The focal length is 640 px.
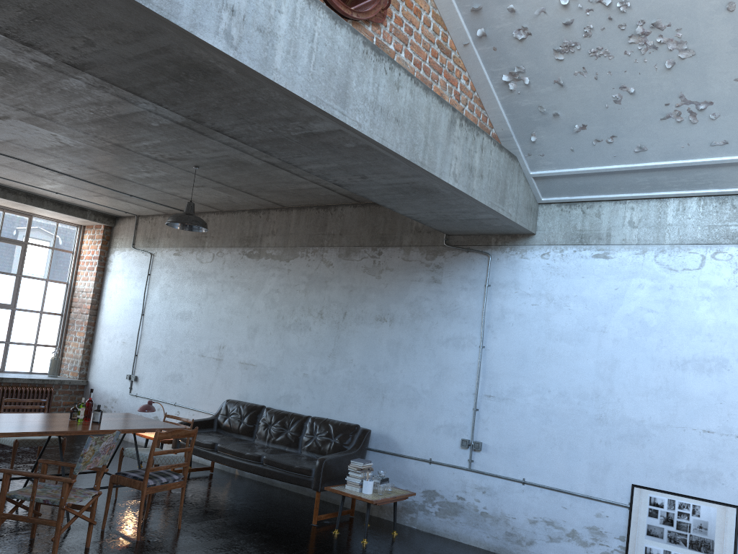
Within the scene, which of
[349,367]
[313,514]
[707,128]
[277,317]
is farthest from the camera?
[277,317]

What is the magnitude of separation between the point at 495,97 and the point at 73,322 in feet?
30.7

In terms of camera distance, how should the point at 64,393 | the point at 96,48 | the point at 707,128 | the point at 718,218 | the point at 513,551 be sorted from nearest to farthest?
1. the point at 96,48
2. the point at 707,128
3. the point at 718,218
4. the point at 513,551
5. the point at 64,393

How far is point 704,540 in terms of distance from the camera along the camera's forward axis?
561 centimetres

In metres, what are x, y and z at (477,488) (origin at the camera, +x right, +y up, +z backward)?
(1.18, -2.30, -6.96)

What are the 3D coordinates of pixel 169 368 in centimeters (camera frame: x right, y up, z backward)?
(-324, -149, -1036)

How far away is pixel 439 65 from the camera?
5506 millimetres

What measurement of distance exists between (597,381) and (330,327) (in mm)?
3541

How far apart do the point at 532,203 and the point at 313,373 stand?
3.67 meters

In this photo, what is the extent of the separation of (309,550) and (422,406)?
2171 mm

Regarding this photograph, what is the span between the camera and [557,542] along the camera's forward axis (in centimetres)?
638

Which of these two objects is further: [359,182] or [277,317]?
[277,317]

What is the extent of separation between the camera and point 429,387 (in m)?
7.52

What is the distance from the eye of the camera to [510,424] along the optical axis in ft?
22.5

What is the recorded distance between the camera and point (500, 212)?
6.31 metres

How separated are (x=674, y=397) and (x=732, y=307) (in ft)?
3.21

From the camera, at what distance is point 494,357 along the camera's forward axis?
7.10 m

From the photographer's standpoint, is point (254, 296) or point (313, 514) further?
point (254, 296)

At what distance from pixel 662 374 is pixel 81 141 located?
6.62 meters

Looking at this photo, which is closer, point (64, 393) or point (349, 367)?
point (349, 367)

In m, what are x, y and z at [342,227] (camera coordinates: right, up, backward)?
(-0.36, 0.67, -8.71)

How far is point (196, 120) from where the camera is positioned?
182 inches

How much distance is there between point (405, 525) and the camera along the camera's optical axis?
24.3 ft
